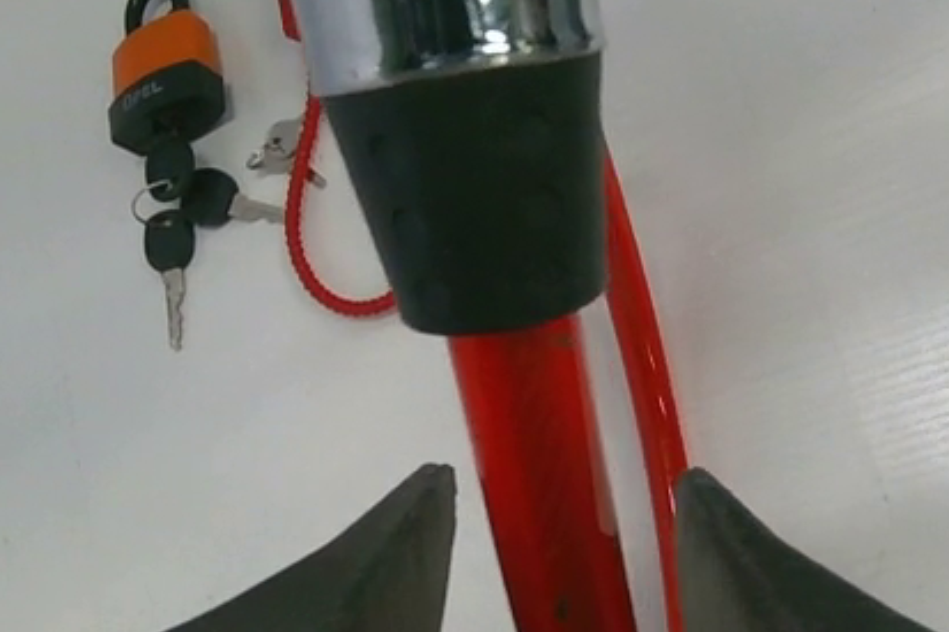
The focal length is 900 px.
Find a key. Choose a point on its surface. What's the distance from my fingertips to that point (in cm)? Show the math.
Where the fingertips would meet: pixel (559, 486), depth ~ 14.9 cm
Key: pixel (166, 233), depth ~ 34.1 cm
Forward = object depth - fingertip depth = 34.1 - 14.9 = 19.2 cm
Right of the fingertips ~ -15.6 cm
Down from the fingertips ~ -7.3 cm
Straight-line distance = sqrt(forward**2 + right**2 + down**2) = sqrt(19.2**2 + (-15.6)**2 + (-7.3)**2) = 25.8 cm
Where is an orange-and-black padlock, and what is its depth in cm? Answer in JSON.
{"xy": [166, 60], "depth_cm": 33.0}
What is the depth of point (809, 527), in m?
0.24
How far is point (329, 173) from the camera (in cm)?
32.1
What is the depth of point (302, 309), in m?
0.32
